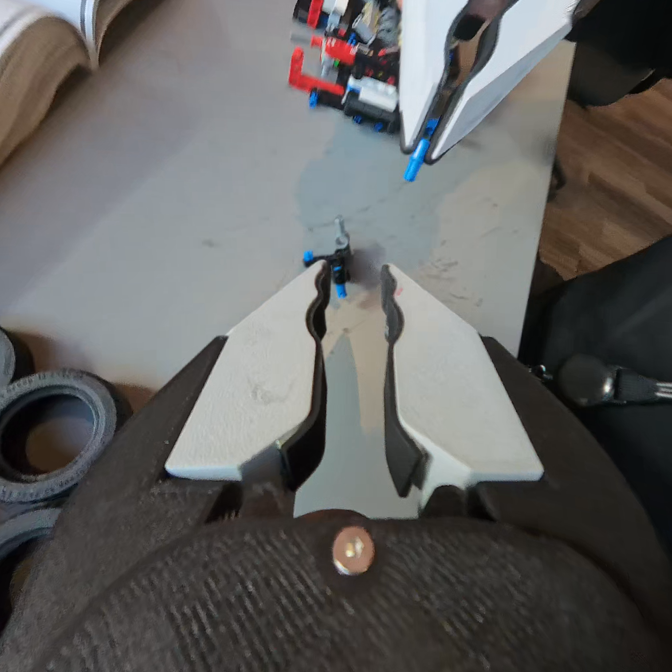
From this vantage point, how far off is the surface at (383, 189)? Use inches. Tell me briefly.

In camera coordinates, the surface at (383, 189) has a depth of 9 inches.

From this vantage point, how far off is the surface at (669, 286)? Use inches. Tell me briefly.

In camera coordinates, the surface at (669, 286) has a depth of 8 inches.

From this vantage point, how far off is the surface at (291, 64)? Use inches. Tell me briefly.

In camera coordinates, the surface at (291, 64) has a depth of 9 inches.

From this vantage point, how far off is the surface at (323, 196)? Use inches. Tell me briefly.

In camera coordinates, the surface at (323, 196) has a depth of 8 inches.

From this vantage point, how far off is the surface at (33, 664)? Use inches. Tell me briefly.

In camera coordinates, the surface at (33, 664) has a depth of 2 inches.

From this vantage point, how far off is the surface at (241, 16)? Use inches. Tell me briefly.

In camera coordinates, the surface at (241, 16) has a depth of 10 inches.

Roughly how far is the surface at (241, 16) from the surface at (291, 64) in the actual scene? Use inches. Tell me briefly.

Measured point to point, the surface at (241, 16) and the surface at (291, 64) are 3 inches apart.

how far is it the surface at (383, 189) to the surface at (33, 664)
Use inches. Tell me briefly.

The distance from the surface at (383, 189) to the surface at (33, 664) is 9 inches.

